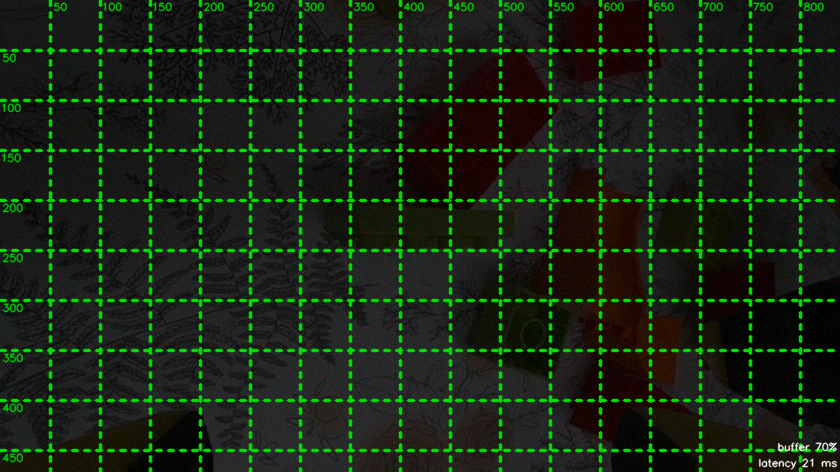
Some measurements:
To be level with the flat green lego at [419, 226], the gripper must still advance 10cm.
